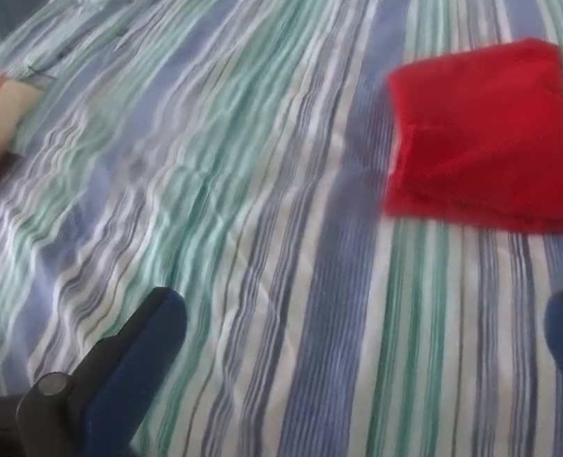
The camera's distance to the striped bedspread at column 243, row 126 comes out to 0.48 metres.
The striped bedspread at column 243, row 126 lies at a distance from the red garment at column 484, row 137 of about 0.27 metres.
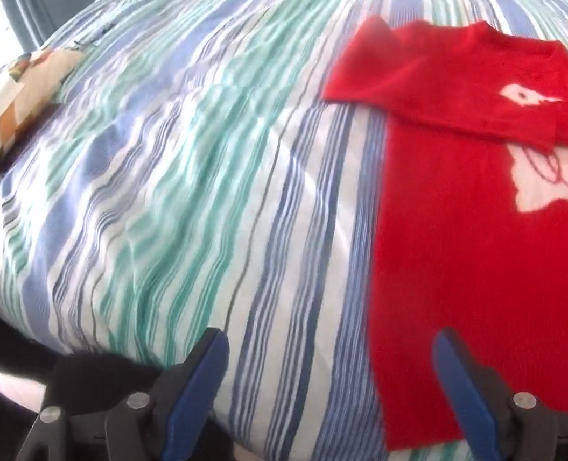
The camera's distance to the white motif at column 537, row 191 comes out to 0.20 metres.
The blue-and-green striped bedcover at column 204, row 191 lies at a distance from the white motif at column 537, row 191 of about 0.26 metres.
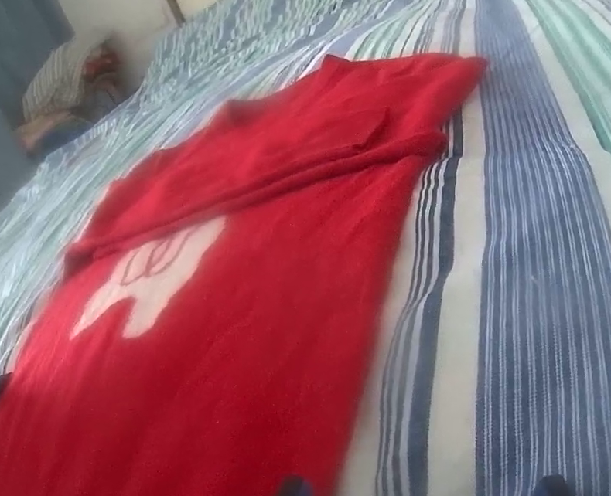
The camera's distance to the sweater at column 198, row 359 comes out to 0.20 metres.
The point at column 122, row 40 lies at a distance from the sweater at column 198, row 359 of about 2.52 metres.
